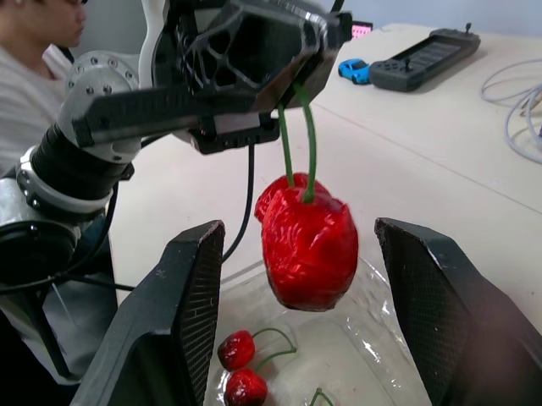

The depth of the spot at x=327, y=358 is 26 cm.
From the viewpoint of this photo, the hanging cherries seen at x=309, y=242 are 8 cm away.
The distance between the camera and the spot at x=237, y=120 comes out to 13 cm.
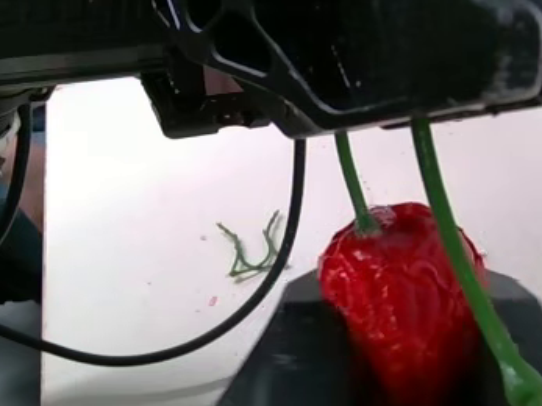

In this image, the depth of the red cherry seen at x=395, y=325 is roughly 7 cm.
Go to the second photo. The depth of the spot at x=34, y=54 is 12 cm.
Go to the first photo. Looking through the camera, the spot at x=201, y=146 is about 14 cm away.
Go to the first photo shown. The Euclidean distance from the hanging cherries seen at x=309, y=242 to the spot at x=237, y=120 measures 7 cm.
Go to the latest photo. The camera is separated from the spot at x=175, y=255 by 40 cm.
